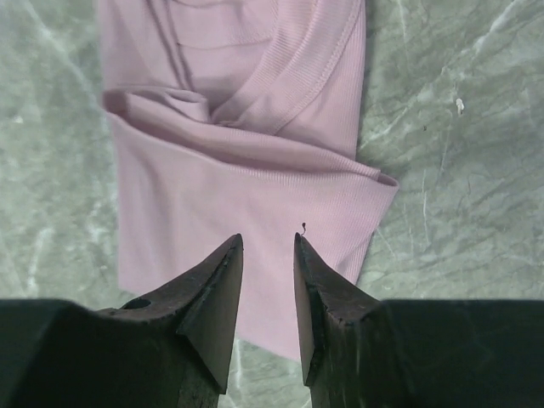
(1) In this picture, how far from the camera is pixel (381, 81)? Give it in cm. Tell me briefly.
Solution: 19.7 cm or so.
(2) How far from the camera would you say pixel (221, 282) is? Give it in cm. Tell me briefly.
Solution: Estimated at 9.5 cm.
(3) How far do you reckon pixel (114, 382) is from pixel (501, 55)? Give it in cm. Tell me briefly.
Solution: About 21.6 cm.
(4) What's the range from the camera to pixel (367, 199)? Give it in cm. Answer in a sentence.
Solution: It's 21.6 cm away.
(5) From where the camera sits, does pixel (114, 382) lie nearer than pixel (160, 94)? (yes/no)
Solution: Yes
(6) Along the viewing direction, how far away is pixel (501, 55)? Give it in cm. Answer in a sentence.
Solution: It's 17.4 cm away.
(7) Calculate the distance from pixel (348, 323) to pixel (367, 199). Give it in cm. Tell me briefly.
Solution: roughly 18.2 cm
